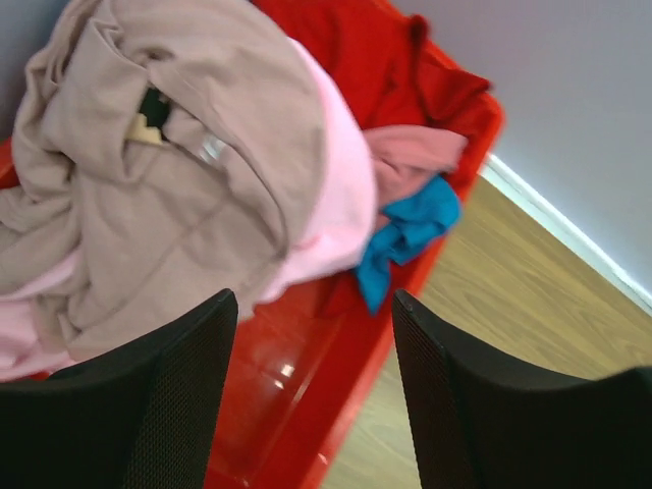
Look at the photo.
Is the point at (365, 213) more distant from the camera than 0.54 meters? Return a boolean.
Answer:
False
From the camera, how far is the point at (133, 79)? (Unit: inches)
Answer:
7.0 inches
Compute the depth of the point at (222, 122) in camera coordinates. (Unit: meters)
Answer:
0.197 meters
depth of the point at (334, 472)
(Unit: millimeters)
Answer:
354 millimeters
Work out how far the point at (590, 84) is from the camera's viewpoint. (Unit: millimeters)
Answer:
356 millimeters
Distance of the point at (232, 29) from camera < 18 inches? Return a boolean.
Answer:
True
